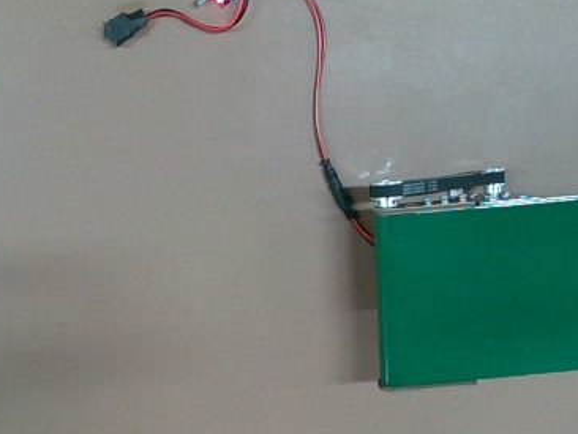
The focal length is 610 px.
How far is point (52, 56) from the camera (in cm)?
53.7
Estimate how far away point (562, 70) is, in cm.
54.0
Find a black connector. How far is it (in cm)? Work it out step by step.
Pixel: (119, 29)
Edge pixels: (107, 37), (143, 12)
Size in pixels = √((143 - 107)² + (37 - 12)²) = 44 px
Physical size ≈ 3.8 cm
Depth = focal length · physical size / size in pixels = 610 · 3.8 / 44 = 52.7 cm
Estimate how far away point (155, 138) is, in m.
0.550
